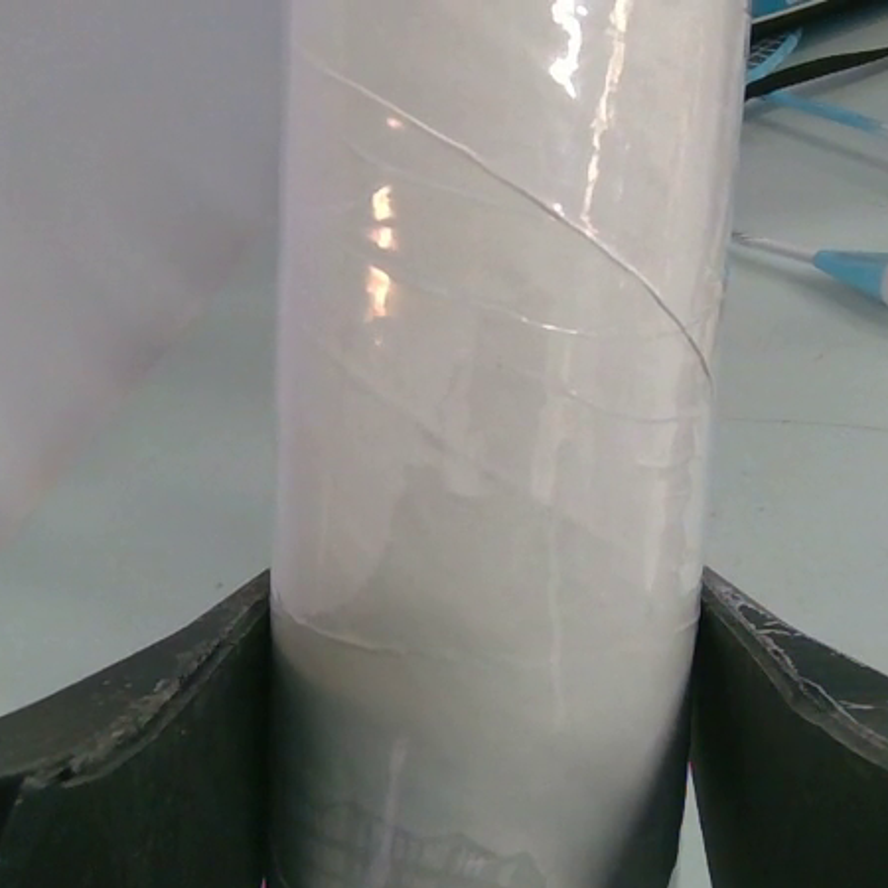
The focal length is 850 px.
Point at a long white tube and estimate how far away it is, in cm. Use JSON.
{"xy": [514, 129], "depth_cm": 8.7}
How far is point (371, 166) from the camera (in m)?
0.09
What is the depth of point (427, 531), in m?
0.09
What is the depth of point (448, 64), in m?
0.09
